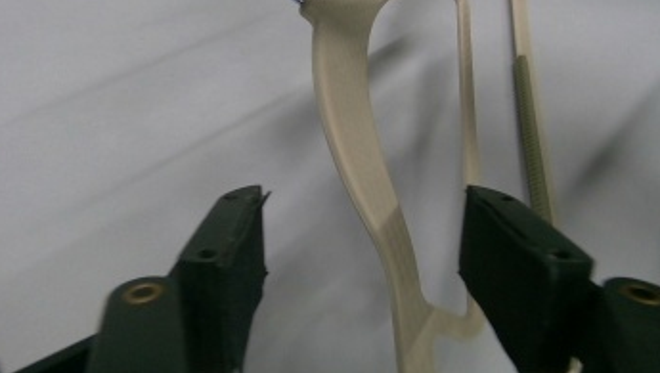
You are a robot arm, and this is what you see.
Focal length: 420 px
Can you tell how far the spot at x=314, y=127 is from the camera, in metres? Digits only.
0.17
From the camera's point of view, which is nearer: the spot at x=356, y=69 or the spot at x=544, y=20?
spot at x=356, y=69
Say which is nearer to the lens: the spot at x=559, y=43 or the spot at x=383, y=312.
spot at x=383, y=312
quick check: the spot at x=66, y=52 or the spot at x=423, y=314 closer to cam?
spot at x=423, y=314
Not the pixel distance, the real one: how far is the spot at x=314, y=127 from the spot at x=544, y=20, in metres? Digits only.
0.17
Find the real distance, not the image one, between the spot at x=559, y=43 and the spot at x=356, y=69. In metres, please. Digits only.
0.18
